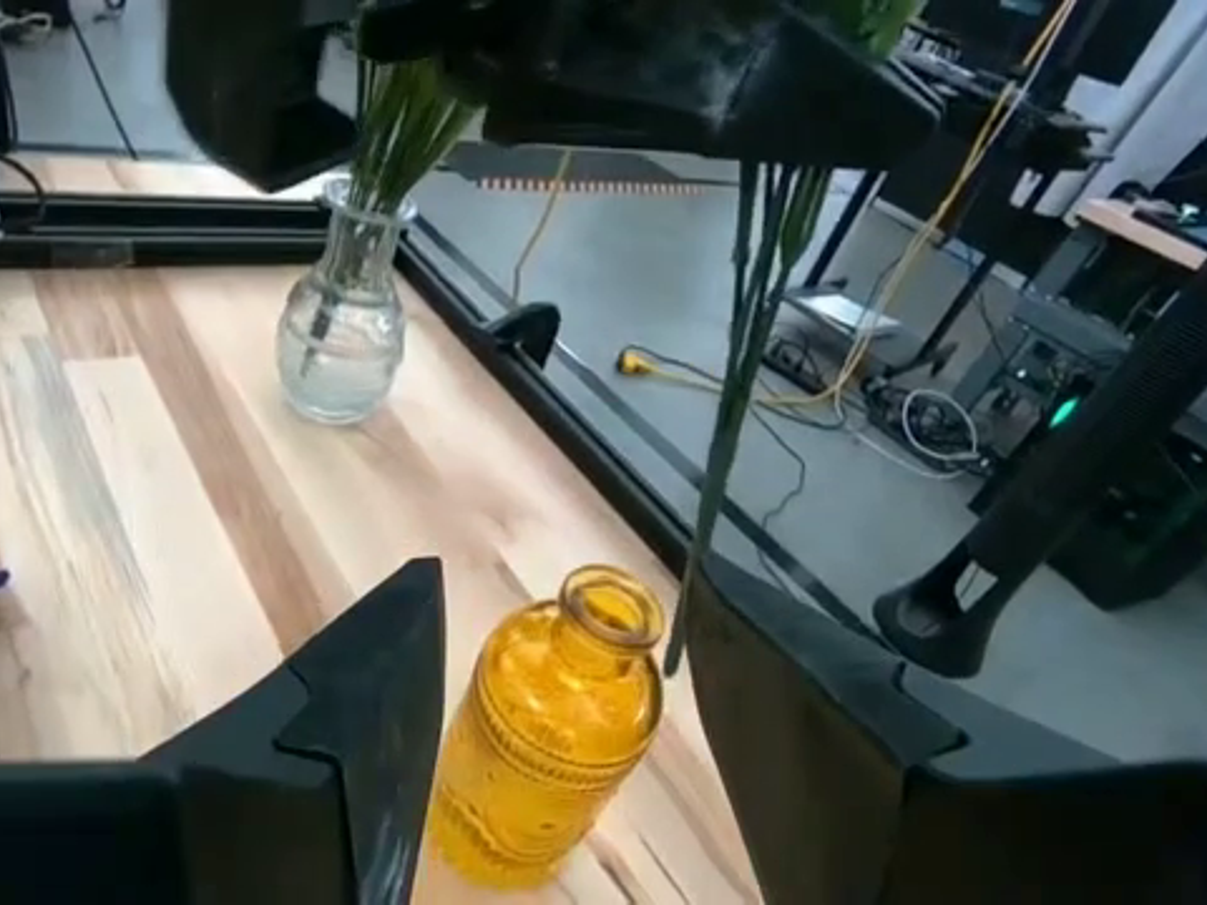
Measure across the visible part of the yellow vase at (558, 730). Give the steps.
Real span ~ 6.1 cm
Opposite edges: (465, 689), (637, 766)
Apparent span = sqrt((637 - 465)**2 + (766 - 689)**2) = 188 px
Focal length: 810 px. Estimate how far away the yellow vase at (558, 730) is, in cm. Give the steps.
Depth = focal length * real span / apparent span = 810 * 6.1 / 188 = 26.3 cm
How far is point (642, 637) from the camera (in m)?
0.244
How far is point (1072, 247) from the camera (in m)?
2.387
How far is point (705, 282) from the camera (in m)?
3.234
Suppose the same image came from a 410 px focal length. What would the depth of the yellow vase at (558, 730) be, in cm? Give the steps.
Depth = focal length * real span / apparent span = 410 * 6.1 / 188 = 13.3 cm
